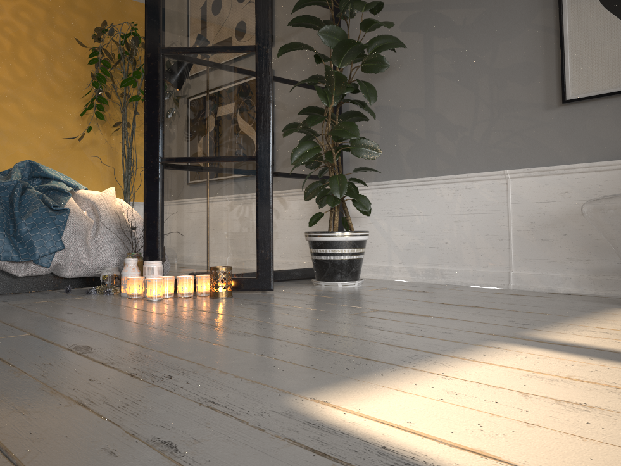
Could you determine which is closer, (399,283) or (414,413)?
(414,413)

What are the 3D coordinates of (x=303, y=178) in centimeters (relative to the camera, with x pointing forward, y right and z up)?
(347, -4, 34)

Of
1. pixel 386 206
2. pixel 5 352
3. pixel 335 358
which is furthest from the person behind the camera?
pixel 386 206

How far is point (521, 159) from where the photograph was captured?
2796 millimetres

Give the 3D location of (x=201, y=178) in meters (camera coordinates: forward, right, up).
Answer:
(2.76, -0.54, 0.27)

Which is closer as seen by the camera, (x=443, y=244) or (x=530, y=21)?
(x=530, y=21)

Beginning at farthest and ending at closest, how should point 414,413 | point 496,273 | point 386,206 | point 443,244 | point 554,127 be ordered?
1. point 386,206
2. point 443,244
3. point 496,273
4. point 554,127
5. point 414,413

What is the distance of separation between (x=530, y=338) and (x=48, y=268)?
229cm

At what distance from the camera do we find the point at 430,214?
320 centimetres

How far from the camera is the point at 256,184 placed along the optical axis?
9.02 ft

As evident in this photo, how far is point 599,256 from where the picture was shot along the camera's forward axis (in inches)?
99.9

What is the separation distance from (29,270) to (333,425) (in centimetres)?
234

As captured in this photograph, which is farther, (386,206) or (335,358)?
(386,206)

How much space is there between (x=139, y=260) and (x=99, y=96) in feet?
8.23

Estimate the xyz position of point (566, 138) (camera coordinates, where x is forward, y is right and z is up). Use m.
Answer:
(2.63, 1.21, 0.45)

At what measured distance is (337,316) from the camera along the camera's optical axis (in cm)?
200

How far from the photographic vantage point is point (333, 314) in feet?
6.67

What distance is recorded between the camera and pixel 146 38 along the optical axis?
276cm

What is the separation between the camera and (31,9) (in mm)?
4853

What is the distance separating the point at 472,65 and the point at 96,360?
2451 mm

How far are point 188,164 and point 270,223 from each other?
0.51 meters

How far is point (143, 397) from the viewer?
1.06 metres

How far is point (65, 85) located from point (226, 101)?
3024 mm
